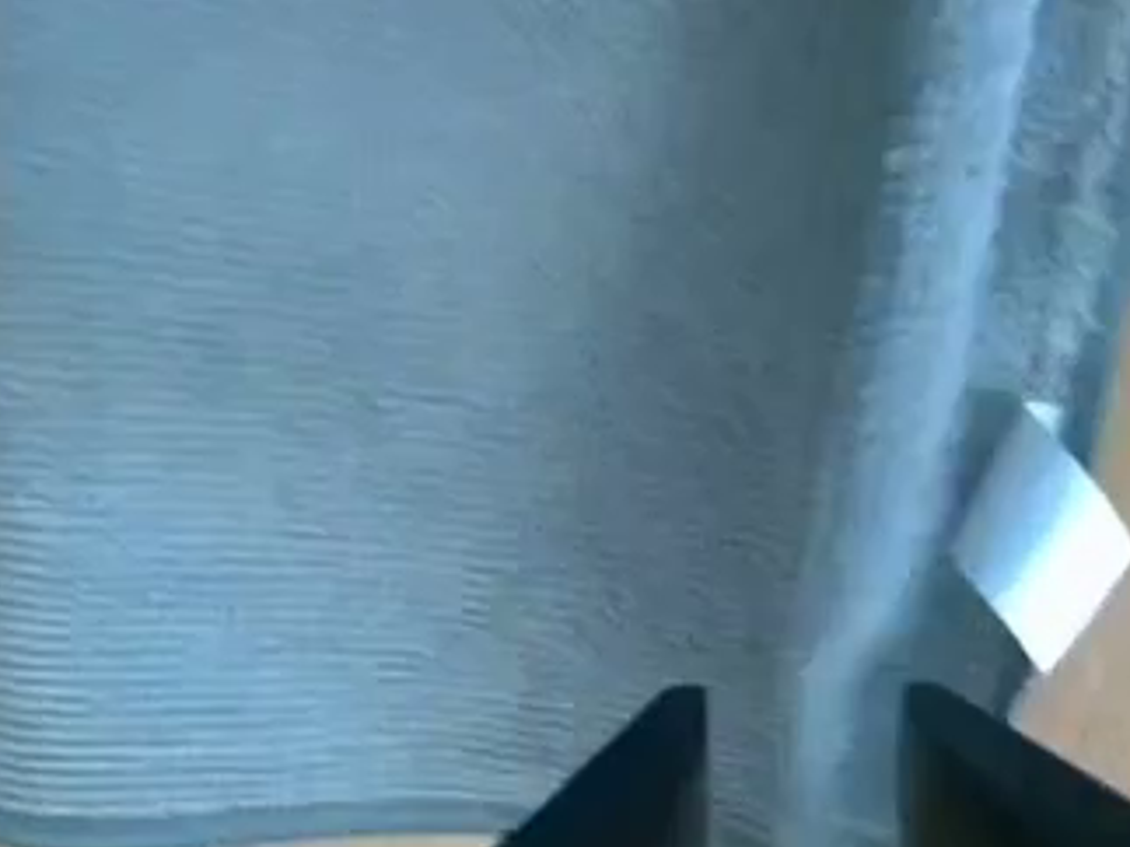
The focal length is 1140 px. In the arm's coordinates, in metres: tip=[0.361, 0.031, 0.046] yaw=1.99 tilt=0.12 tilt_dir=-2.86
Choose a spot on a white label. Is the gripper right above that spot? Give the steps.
White label: at (1037, 554)
Where the gripper would land: (772, 587)
Gap right in the image ≈ 0.034 m
Gap up in the image ≈ 0.008 m
Image right, in the arm's axes = (cos(yaw), sin(yaw)) = (cos(1.99), sin(1.99)) = (-0.407, 0.913)
Image up, in the arm's axes = (-sin(yaw), cos(yaw)) = (-0.913, -0.407)
Move = gap right * image right + gap up * image up = 0.034 * (-0.407, 0.913) + 0.008 * (-0.913, -0.407) = (-0.021, 0.028) m
Target = tip + move = (0.361, 0.031) + (-0.021, 0.028) = (0.340, 0.059) m
Distance to move = sqrt((-0.021)^2 + 0.028^2) = 0.035 m
Lined up (within 0.02 m)? 0.035 >= 0.02, so no
